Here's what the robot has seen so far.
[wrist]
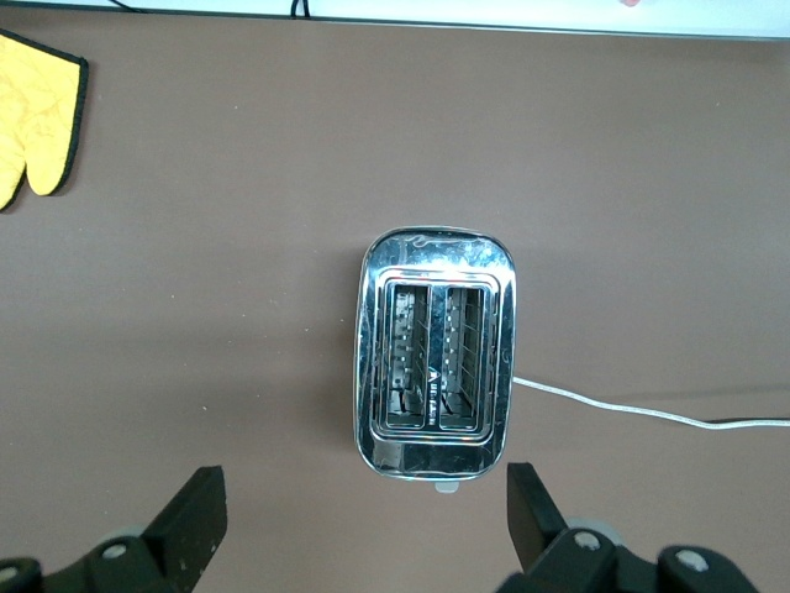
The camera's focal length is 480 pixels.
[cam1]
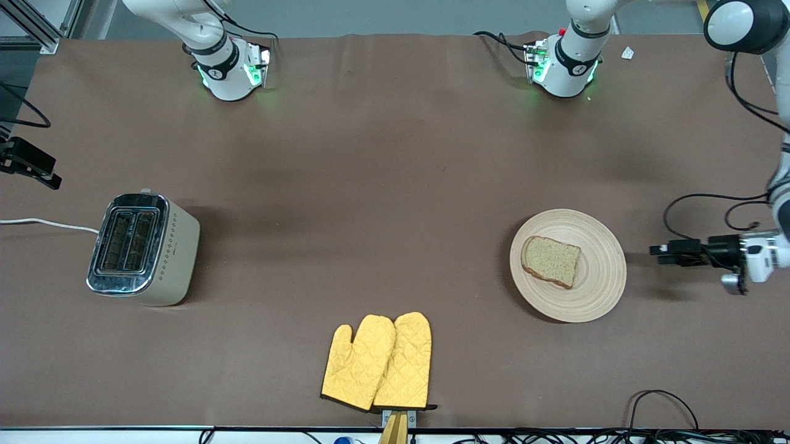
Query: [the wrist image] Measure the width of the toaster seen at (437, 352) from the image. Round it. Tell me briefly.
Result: 15 cm, roughly.
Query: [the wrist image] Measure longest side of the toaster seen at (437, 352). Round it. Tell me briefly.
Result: around 25 cm
